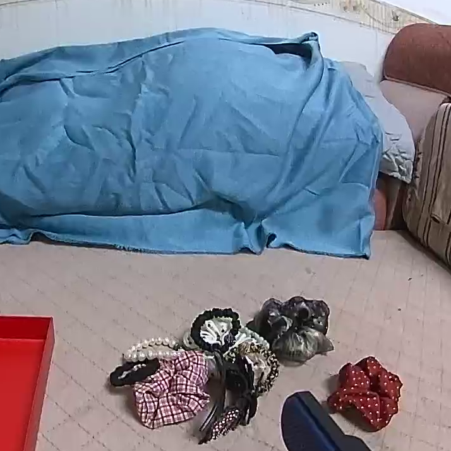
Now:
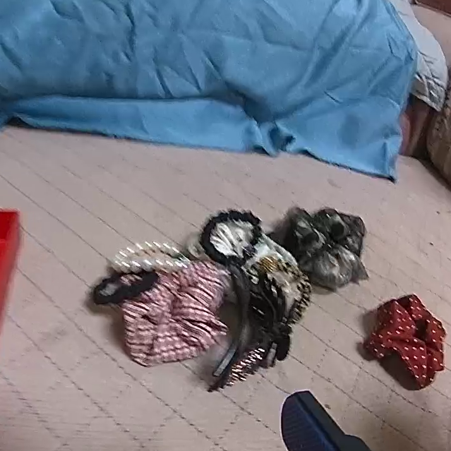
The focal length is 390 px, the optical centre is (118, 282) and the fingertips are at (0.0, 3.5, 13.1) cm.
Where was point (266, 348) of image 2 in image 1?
[242, 410]
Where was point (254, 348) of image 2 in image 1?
[231, 411]
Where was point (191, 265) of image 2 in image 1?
[184, 354]
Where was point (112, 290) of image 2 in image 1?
[125, 375]
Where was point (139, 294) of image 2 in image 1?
[145, 377]
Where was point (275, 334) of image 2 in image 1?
[248, 399]
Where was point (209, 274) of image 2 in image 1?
[198, 359]
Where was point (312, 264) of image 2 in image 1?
[282, 343]
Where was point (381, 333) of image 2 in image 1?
[339, 391]
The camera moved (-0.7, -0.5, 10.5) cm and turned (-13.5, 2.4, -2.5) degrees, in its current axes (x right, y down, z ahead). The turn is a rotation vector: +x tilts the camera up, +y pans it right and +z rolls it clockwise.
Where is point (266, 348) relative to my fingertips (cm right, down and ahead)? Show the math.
In image 1: (242, 410)
Lens distortion: noticeable, but triangulation still works here
With the camera's turn undone = (242, 410) rotated by (13.5, -2.4, 2.5) degrees = (215, 318)
Shift in x = 215 - 266 = -51 px
Pixels from centre = 215 - 118 = 97 px
Depth = (focal length × move right - pixels from centre × move ahead) / shift = (390 × (-0.7) - 97 × 10.5) / (-51) = (-273 - 1018.5) / (-51) = -1291.5 / (-51) = 25.3 cm
Right of the camera ≈ 10.2 cm
Down from the camera ≈ 4.5 cm
Offset = (right, down, depth) - fingertips = (10.2, 4.5, 25.3) - (0.0, 3.5, 13.1) = (10.2, 1.0, 12.2) cm
Would closing now pinch that exact spot? no
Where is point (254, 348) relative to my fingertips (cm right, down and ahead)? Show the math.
In image 1: (231, 411)
Lens distortion: noticeable, but triangulation still works here
With the camera's turn undone = (231, 411) rotated by (13.5, -2.4, 2.5) degrees = (205, 318)
Shift in x = 205 - 254 = -49 px
Pixels from centre = 205 - 118 = 87 px
Depth = (focal length × move right - pixels from centre × move ahead) / shift = (390 × (-0.7) - 87 × 10.5) / (-49) = (-273 - 913.5) / (-49) = -1186.5 / (-49) = 24.2 cm
Right of the camera ≈ 8.9 cm
Down from the camera ≈ 4.4 cm
Offset = (right, down, depth) - fingertips = (8.9, 4.4, 24.2) - (0.0, 3.5, 13.1) = (8.9, 0.9, 11.1) cm
Would closing now pinch that exact spot? no
